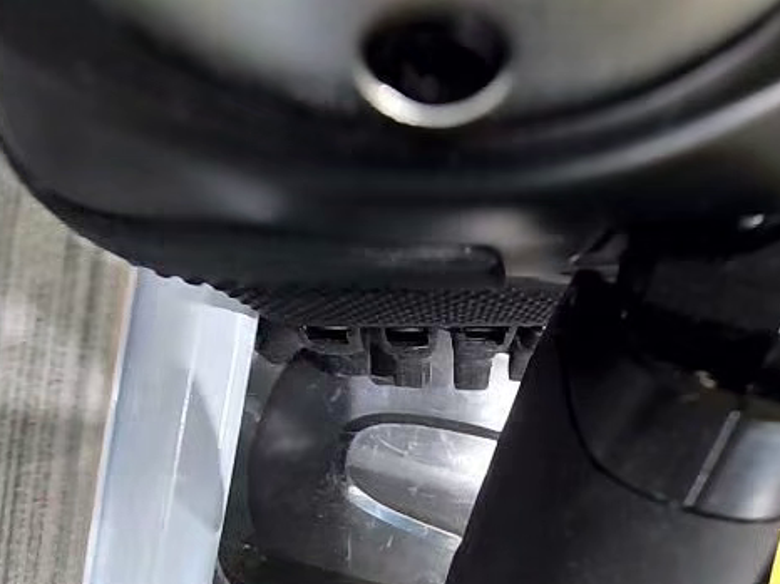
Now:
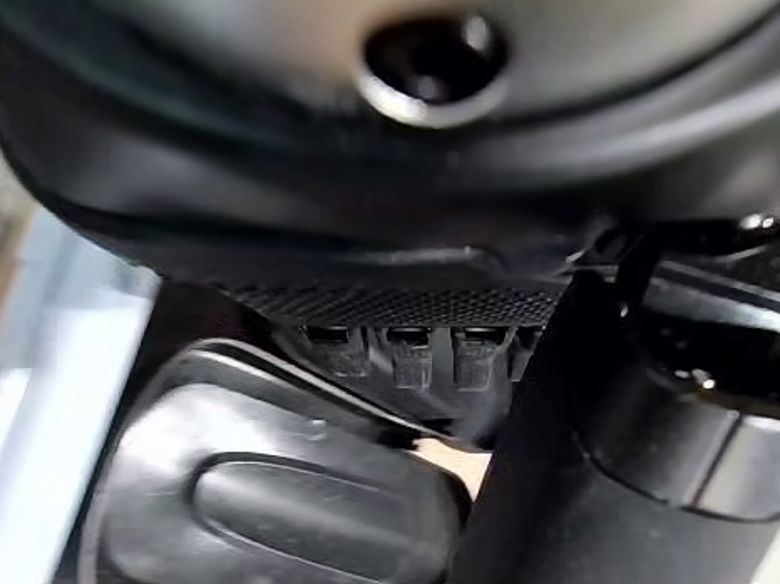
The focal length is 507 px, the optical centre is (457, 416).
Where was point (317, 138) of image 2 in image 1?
on the gripper
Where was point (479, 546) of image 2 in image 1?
on the gripper
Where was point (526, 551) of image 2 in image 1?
on the gripper
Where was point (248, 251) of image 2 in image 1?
on the gripper
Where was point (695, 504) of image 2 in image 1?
on the gripper
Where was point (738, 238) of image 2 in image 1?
on the gripper
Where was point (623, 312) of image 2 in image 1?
on the gripper
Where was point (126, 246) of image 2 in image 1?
on the gripper
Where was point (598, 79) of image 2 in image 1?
on the gripper
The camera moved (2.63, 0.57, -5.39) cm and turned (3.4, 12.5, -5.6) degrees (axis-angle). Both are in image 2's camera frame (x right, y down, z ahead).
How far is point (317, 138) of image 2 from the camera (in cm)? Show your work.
Match in image 1: it moves with the camera, so can't triangulate
Depth ≈ 4.9 cm
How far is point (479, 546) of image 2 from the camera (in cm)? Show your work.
Match in image 1: it moves with the camera, so can't triangulate
Depth ≈ 6.9 cm
